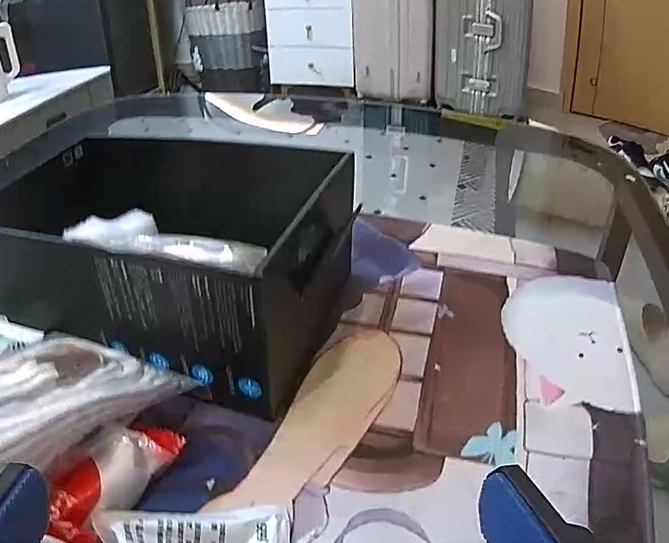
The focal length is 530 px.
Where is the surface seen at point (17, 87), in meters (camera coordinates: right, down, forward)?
(-0.912, -0.577, 1.283)

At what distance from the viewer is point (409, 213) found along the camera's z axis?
1.240 ft

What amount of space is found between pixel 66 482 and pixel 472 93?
6.223 ft

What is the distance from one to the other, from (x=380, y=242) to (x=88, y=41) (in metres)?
2.278

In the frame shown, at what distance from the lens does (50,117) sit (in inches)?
43.91

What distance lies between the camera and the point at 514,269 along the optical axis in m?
0.312

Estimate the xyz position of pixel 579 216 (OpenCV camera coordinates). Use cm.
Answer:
(19.8, -4.8, 39.0)

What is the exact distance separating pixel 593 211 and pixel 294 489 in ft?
1.135

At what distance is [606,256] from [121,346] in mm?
313

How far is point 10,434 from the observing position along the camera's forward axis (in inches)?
5.21

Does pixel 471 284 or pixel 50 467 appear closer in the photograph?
pixel 50 467

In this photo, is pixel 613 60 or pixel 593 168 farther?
pixel 613 60

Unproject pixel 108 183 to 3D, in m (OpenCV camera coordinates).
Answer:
(-0.142, -0.059, 0.309)

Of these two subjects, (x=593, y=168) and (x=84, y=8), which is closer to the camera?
(x=593, y=168)

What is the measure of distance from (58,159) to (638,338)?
1.164 feet

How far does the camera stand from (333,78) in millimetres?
1964

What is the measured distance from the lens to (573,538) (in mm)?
77

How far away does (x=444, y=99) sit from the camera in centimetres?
186.8

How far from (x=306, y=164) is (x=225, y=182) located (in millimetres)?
50

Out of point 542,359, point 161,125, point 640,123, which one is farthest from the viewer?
point 640,123

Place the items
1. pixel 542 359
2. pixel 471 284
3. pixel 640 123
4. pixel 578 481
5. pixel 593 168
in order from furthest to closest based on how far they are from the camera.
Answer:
pixel 640 123
pixel 593 168
pixel 471 284
pixel 542 359
pixel 578 481

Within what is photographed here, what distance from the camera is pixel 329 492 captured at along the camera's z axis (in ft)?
0.601

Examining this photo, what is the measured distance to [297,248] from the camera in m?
0.202
